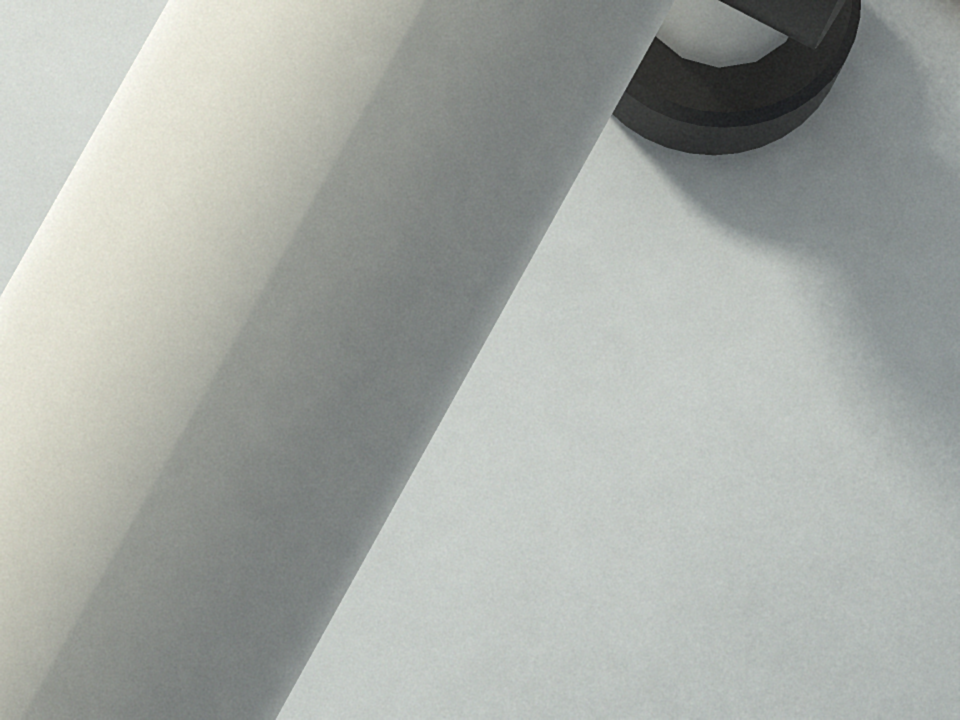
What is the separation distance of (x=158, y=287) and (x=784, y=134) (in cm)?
42.3

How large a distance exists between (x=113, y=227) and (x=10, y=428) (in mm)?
27

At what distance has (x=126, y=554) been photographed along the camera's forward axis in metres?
0.183

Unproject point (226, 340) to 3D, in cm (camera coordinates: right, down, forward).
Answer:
(-3.0, -0.2, 18.4)

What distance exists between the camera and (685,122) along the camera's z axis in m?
0.550

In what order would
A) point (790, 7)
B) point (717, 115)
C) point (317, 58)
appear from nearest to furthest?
1. point (317, 58)
2. point (790, 7)
3. point (717, 115)

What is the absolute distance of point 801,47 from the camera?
1.809ft

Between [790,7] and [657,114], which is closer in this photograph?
[790,7]

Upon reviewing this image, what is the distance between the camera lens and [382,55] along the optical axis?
7.29 inches

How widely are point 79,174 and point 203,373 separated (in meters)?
0.035

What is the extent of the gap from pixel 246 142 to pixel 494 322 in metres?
0.043

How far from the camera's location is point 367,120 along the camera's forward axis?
18.5 cm

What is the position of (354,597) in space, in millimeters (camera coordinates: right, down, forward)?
(-43, 82, 544)

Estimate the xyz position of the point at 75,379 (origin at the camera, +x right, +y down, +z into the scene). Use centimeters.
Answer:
(-4.7, 0.2, 18.5)

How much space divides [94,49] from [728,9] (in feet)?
0.786

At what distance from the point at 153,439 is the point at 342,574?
0.035 metres

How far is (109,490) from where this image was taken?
7.22 inches

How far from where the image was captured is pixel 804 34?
1.559 ft

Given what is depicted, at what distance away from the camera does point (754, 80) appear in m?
0.549

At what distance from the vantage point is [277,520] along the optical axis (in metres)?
0.190

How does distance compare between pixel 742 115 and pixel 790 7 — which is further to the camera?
pixel 742 115

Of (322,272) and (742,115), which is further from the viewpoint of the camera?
(742,115)

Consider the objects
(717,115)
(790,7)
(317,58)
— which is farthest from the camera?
(717,115)
